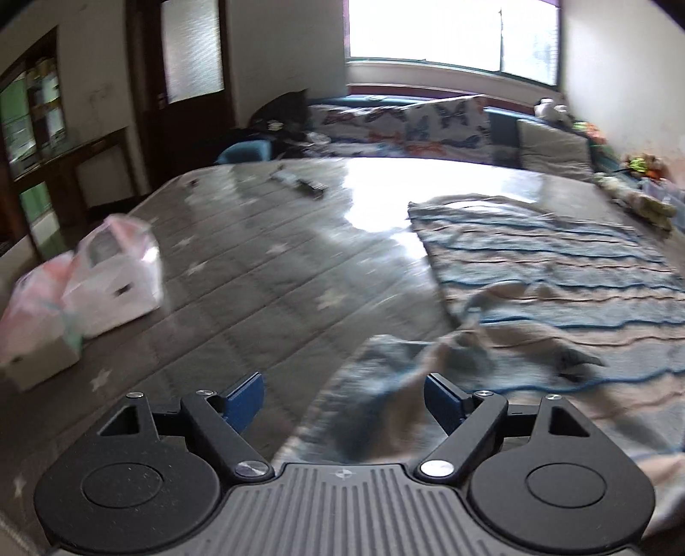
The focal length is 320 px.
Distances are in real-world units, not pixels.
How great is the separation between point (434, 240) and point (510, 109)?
2.579m

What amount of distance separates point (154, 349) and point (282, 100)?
1967mm

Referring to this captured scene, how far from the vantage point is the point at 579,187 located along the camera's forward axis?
0.553 metres

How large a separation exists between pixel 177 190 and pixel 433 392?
588 mm

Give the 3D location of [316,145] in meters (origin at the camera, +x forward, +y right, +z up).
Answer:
(1.503, -0.159, 0.798)

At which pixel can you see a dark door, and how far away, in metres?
(188, 56), 1.832 metres

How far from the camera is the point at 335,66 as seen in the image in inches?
66.80

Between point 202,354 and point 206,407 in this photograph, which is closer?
point 206,407

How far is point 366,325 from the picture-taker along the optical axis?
241 mm

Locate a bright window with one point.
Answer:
(453, 34)

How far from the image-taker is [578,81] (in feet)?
6.022

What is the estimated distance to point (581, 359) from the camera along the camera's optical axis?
17.8 cm

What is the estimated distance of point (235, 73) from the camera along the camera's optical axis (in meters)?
1.691

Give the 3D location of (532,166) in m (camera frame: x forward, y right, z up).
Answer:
(1.731, 1.224, 0.892)

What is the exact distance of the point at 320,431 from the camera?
6.83 inches

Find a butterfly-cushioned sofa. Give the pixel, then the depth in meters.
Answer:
(410,128), 1.717 meters

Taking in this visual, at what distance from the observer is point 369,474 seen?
0.061m

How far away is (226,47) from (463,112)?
5.420 feet

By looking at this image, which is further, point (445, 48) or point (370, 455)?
point (445, 48)

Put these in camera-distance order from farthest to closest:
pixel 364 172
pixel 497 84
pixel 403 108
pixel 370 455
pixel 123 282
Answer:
pixel 497 84 → pixel 403 108 → pixel 364 172 → pixel 123 282 → pixel 370 455
